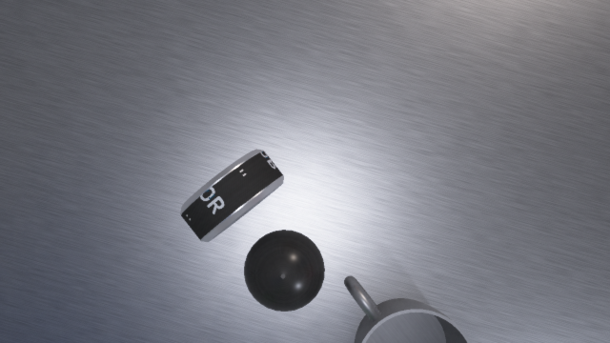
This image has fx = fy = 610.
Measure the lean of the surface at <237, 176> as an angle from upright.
68 degrees
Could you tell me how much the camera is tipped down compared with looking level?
89 degrees
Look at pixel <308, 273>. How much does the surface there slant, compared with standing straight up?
53 degrees
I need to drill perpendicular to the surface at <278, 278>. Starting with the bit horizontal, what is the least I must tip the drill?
83 degrees
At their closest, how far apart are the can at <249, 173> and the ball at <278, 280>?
24mm
